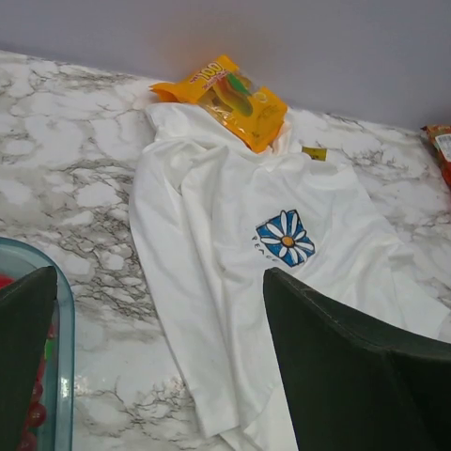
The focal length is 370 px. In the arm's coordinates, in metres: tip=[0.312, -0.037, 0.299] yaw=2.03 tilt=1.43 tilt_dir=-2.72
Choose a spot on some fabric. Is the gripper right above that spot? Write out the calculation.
Fabric: pixel (223, 213)
Going straight down, the gripper lands at: (98, 385)
Offset right in the picture ≈ 0.138 m
Offset up in the picture ≈ 0.209 m
Picture right, in the arm's axes = (cos(yaw), sin(yaw)) = (cos(2.03), sin(2.03)) = (-0.443, 0.896)
Picture up, in the arm's axes = (-sin(yaw), cos(yaw)) = (-0.896, -0.443)
Move = offset right × picture right + offset up × picture up = 0.138 × (-0.443, 0.896) + 0.209 × (-0.896, -0.443) = (-0.248, 0.031) m
Target = tip + move = (0.312, -0.037) + (-0.248, 0.031) = (0.064, -0.006) m
Length of the move = √((-0.248)² + 0.031²) = 0.250 m
Lined up (within 0.02 m)? 0.250 ≥ 0.02, so no
